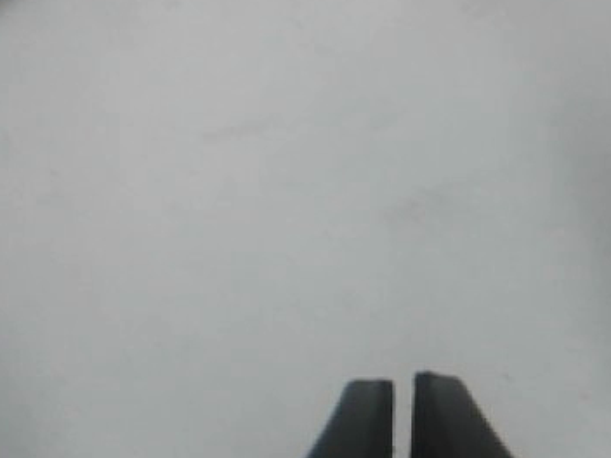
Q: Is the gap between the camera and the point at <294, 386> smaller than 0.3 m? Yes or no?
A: yes
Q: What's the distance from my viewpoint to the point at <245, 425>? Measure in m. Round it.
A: 0.25 m
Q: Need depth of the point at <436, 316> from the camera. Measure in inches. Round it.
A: 8 in
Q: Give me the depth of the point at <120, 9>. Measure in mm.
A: 272 mm
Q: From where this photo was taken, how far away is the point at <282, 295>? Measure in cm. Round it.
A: 24 cm
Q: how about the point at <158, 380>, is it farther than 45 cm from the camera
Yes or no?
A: no
